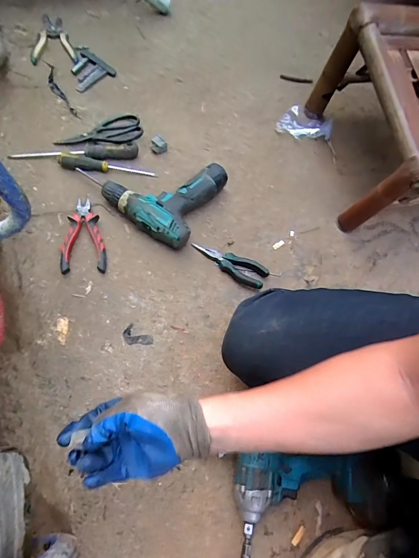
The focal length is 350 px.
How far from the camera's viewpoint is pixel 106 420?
33.9cm

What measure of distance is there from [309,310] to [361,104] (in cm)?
48.6

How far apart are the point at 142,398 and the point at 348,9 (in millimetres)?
668

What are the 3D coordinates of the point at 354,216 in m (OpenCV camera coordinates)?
(0.264, -0.112, 0.639)

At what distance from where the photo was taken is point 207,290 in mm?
639

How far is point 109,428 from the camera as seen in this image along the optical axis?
0.34m

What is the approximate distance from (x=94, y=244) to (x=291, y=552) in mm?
580

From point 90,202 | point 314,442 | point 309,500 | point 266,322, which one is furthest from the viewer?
point 90,202

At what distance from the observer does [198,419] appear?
342 millimetres

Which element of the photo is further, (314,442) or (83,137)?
(83,137)

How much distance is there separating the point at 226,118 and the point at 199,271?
1.032 feet

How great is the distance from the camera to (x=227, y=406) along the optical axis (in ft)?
1.14

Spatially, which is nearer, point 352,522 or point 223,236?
point 352,522

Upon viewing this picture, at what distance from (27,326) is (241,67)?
0.61 m

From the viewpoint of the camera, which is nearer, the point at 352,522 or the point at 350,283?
the point at 352,522

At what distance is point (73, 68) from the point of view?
0.68 m

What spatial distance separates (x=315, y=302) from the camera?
45.3 centimetres

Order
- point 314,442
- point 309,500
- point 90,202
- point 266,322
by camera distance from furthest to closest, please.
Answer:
1. point 90,202
2. point 309,500
3. point 266,322
4. point 314,442

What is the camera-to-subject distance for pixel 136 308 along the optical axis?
0.60 m

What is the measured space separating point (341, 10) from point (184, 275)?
50.3cm

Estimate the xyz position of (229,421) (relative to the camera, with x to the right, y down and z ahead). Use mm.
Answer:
(20, 143, 338)

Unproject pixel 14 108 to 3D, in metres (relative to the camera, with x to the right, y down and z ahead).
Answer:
(-0.350, -0.304, 0.654)

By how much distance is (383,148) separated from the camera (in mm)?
704
